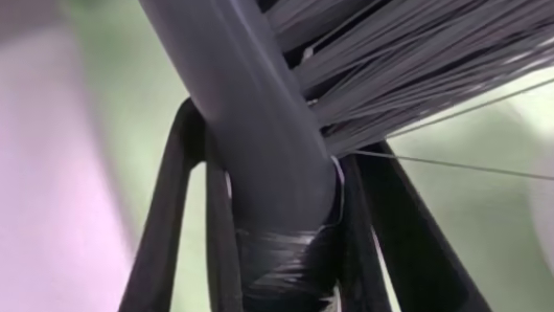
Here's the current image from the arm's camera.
sensor-to-pixel <315, 66> distance: 11 centimeters.
nearest pick (pixel <287, 186>, pixel <469, 124>): Pixel <287, 186>.
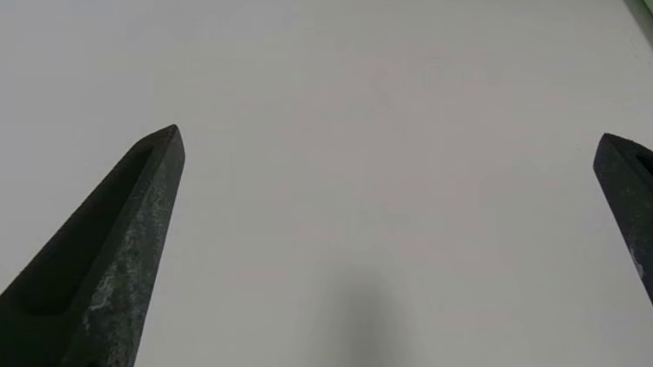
sensor-to-pixel <181, 73> distance: 29 centimeters.
nearest pick (pixel <180, 81>, pixel <421, 233>): Pixel <421, 233>.
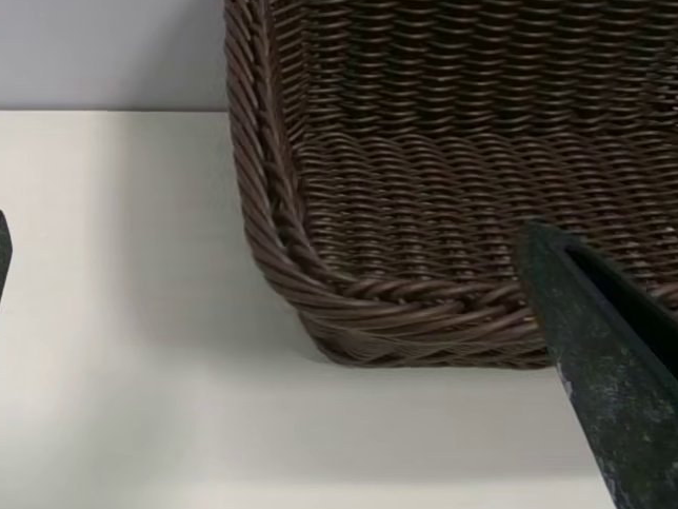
sensor-to-pixel <166, 12> distance: 33 centimeters.
nearest pick (pixel <261, 435>, pixel <330, 124>): Pixel <261, 435>.
